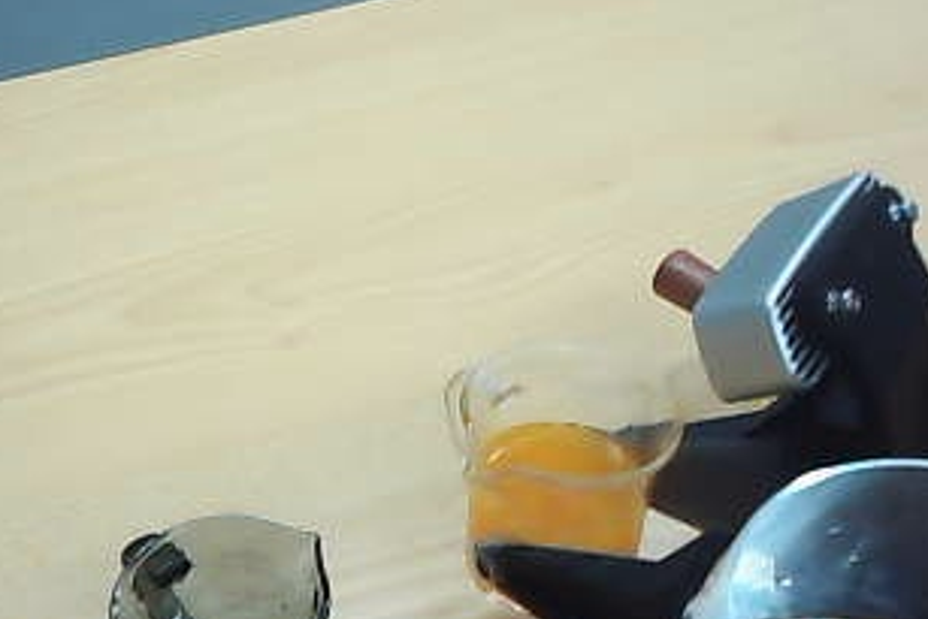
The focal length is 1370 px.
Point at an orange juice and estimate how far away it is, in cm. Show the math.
Location: (563, 484)
Edges: (469, 478), (644, 491)
Span in the image = sqrt((644 - 469)**2 + (491 - 478)**2) = 175 px
Actual span ~ 4.7 cm
Depth = focal length * actual span / span in the image = 1370 * 4.7 / 175 = 36.8 cm
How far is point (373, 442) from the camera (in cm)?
49.2
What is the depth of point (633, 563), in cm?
34.9
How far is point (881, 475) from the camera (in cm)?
21.0
